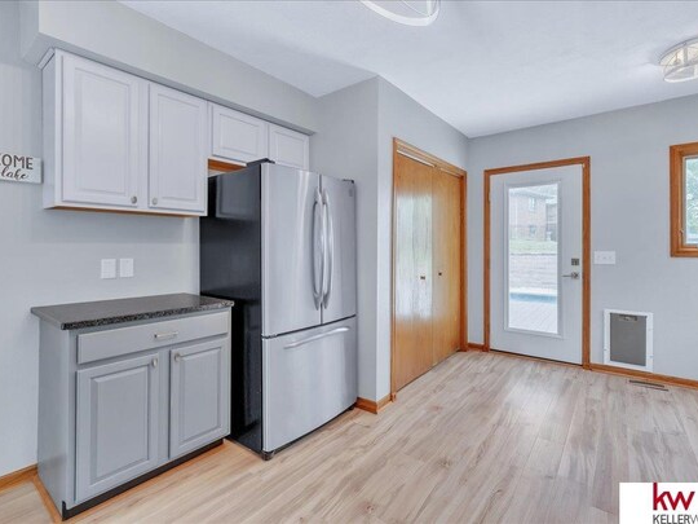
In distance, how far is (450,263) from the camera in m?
4.07

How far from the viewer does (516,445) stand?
225 cm

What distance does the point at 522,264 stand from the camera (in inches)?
157

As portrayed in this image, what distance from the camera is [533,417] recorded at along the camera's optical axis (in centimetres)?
262

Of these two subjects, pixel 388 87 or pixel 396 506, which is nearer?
pixel 396 506

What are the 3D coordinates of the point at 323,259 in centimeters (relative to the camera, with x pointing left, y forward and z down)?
(17, 251, -2)

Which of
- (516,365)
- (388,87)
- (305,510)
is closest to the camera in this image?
(305,510)

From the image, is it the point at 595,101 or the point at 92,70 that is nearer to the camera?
the point at 92,70

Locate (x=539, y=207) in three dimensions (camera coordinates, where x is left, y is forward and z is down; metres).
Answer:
(-2.12, 3.88, -0.60)

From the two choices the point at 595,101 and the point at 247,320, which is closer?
the point at 247,320

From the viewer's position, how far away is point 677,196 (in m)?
3.13

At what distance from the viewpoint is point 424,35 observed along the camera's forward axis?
2.30 m

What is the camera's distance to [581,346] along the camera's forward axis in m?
3.65

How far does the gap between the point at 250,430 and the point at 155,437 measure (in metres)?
0.54

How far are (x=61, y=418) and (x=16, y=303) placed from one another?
0.71 meters

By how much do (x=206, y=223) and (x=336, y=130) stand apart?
4.34ft

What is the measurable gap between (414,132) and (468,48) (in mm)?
929

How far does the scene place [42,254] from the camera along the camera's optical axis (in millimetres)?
2070

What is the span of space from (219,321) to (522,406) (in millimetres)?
2387

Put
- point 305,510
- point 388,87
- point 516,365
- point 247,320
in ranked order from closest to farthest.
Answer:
point 305,510 → point 247,320 → point 388,87 → point 516,365

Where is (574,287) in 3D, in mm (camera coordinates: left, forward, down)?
(-2385, 3670, 272)

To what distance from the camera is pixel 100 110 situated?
6.61 feet

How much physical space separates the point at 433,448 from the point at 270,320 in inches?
51.8
